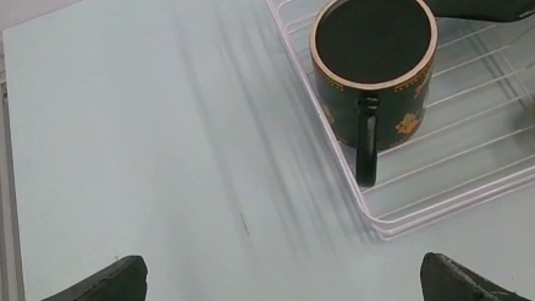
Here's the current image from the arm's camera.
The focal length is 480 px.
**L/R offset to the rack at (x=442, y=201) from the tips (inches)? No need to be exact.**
Right 6 in

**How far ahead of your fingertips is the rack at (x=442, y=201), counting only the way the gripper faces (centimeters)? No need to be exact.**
21 cm

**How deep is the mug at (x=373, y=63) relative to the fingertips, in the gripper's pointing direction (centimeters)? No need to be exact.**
25 cm

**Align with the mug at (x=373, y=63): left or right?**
Right

